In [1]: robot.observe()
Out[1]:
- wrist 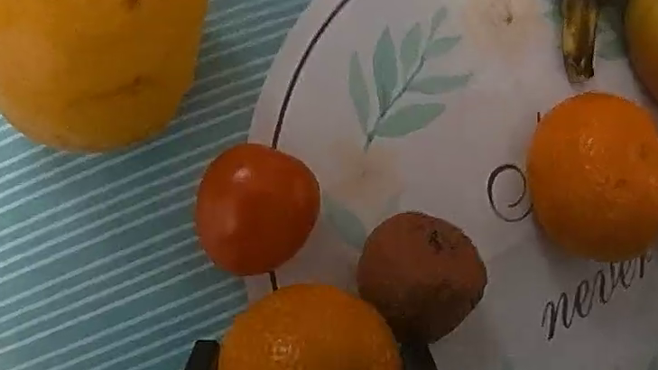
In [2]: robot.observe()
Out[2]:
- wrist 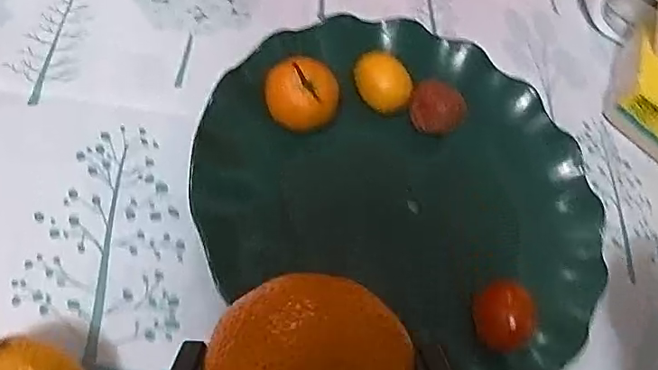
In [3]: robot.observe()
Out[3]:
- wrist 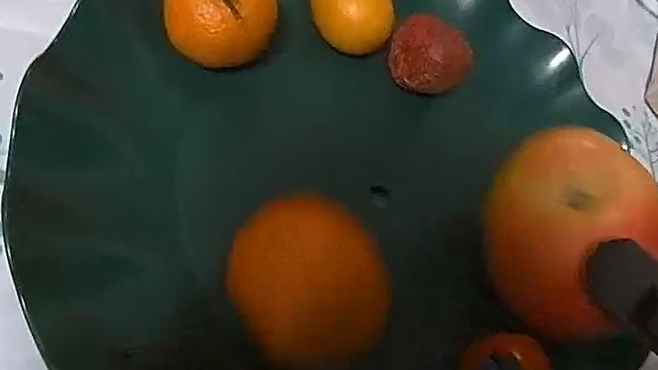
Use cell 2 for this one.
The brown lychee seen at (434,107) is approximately 1.3 inches in width.
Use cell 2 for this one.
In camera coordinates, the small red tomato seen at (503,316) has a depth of 10.2 inches.
